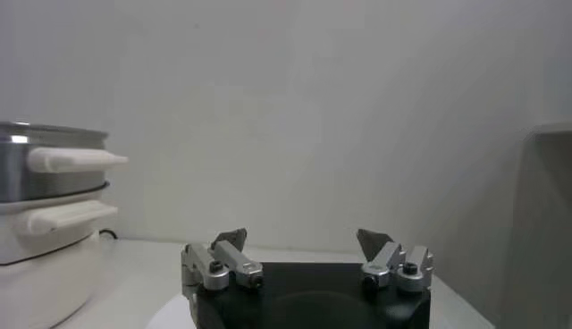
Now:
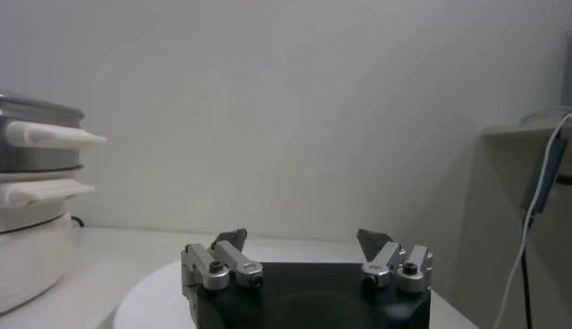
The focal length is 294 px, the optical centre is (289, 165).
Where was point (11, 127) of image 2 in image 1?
[32, 155]
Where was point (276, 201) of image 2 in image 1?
[304, 211]
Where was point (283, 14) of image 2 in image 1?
[306, 16]
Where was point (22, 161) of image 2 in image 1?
[45, 187]
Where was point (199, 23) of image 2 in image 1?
[221, 32]
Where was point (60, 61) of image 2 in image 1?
[90, 78]
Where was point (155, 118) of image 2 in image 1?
[181, 130]
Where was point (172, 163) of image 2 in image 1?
[198, 174]
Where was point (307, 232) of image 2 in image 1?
[337, 243]
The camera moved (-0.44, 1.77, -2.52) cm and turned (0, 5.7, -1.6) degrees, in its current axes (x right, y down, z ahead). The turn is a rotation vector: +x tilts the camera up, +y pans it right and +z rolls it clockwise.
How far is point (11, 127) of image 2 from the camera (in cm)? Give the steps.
Same point in image 1: (32, 155)
Lens distortion: small
Corrected for the turn = (32, 155) rotated by (0, -5.7, 1.6) degrees = (-24, 146)
Parallax in x = -24 - 11 = -35 px
Pixels from centre = -24 - 289 = -313 px
Depth = (focal length * move right - pixels from centre * move ahead) / parallax = (294 * (-0.44) - (-313) * (-2.52)) / (-35) = (-129.36 - 788.76) / (-35) = -918.12 / (-35) = 26.2 cm
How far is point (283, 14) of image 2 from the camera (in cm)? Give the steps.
Same point in image 1: (306, 16)
Lens distortion: small
Corrected for the turn = (306, 16) rotated by (0, -5.7, 1.6) degrees = (281, 16)
Parallax in x = 281 - 283 = -2 px, too small to triangulate
Estimated depth ~ 63.4 cm
